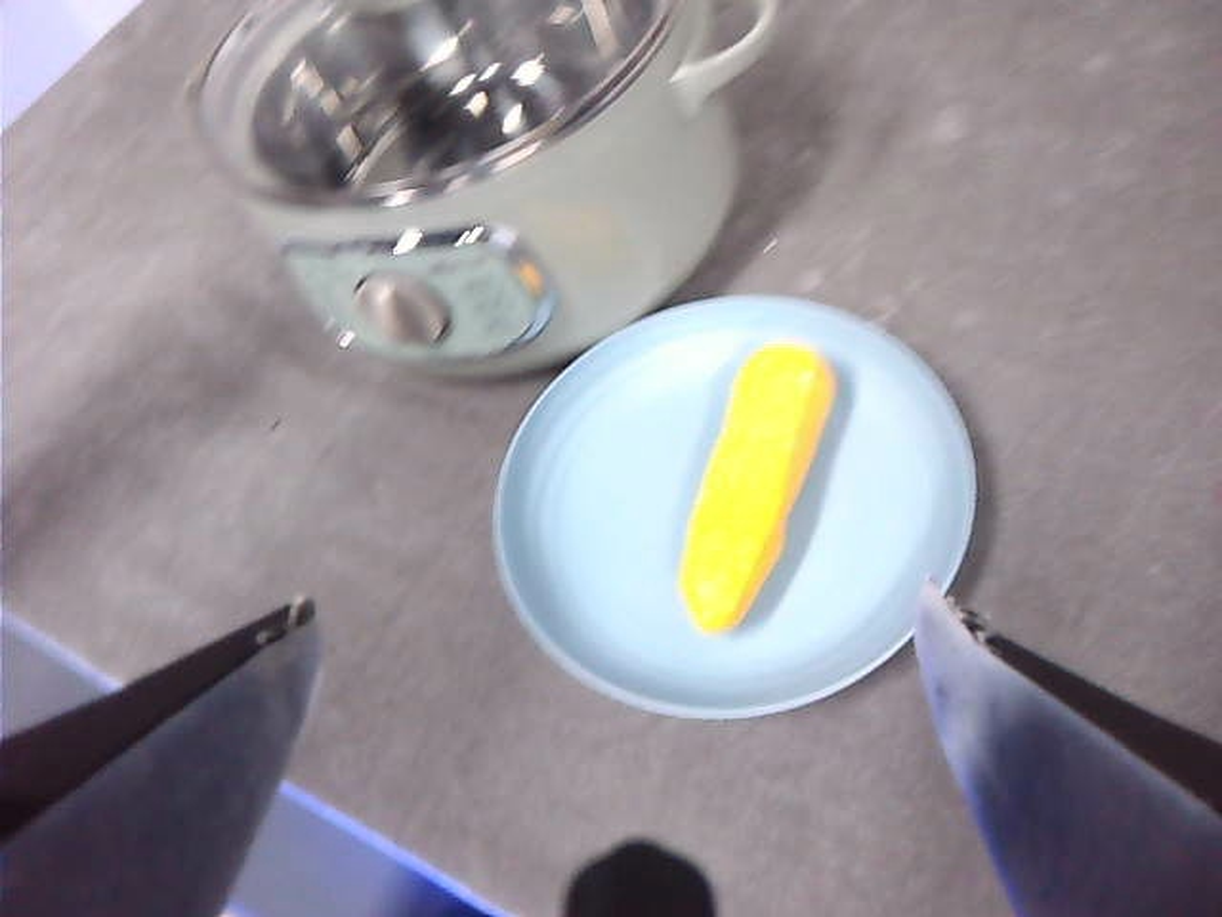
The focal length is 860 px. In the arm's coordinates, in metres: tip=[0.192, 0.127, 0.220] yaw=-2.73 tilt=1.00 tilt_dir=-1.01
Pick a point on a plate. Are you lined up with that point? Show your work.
Plate: at (608, 453)
Where the gripper would land, going straight down: (752, 872)
Gap right in the image ≈ -0.053 m
Gap up in the image ≈ 0.181 m
Image right, in the arm's axes = (cos(yaw), sin(yaw)) = (cos(-2.73), sin(-2.73)) = (-0.916, -0.400)
Image up, in the arm's axes = (-sin(yaw), cos(yaw)) = (0.400, -0.916)
Move = gap right * image right + gap up * image up = -0.053 * (-0.916, -0.400) + 0.181 * (0.400, -0.916) = (0.121, -0.145) m
New position = tip + move = (0.192, 0.127) + (0.121, -0.145) = (0.313, -0.018) m
Length of the move = sqrt(0.121^2 + (-0.145)^2) = 0.189 m
Lined up (within 0.02 m)? 0.189 >= 0.02, so no
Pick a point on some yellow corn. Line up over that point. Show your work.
Yellow corn: at (783, 396)
Where the gripper would land, going straight down: (752, 872)
Gap right in the image ≈ 0.030 m
Gap up in the image ≈ 0.172 m
Image right, in the arm's axes = (cos(yaw), sin(yaw)) = (cos(-2.73), sin(-2.73)) = (-0.916, -0.400)
Image up, in the arm's axes = (-sin(yaw), cos(yaw)) = (0.400, -0.916)
Move = gap right * image right + gap up * image up = 0.030 * (-0.916, -0.400) + 0.172 * (0.400, -0.916) = (0.041, -0.170) m
New position = tip + move = (0.192, 0.127) + (0.041, -0.170) = (0.233, -0.043) m
Length of the move = sqrt(0.041^2 + (-0.170)^2) = 0.175 m
Lined up before moving (within 0.02 m)? 0.175 >= 0.02, so no
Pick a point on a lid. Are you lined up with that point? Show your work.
Lid: at (358, 100)
Where the gripper would land, going straight down: (752, 872)
Gap right in the image ≈ -0.179 m
Gap up in the image ≈ 0.379 m
Image right, in the arm's axes = (cos(yaw), sin(yaw)) = (cos(-2.73), sin(-2.73)) = (-0.916, -0.400)
Image up, in the arm's axes = (-sin(yaw), cos(yaw)) = (0.400, -0.916)
Move = gap right * image right + gap up * image up = -0.179 * (-0.916, -0.400) + 0.379 * (0.400, -0.916) = (0.316, -0.276) m
New position = tip + move = (0.192, 0.127) + (0.316, -0.276) = (0.508, -0.149) m
Length of the move = sqrt(0.316^2 + (-0.276)^2) = 0.420 m
Lined up (within 0.02 m)? 0.420 >= 0.02, so no
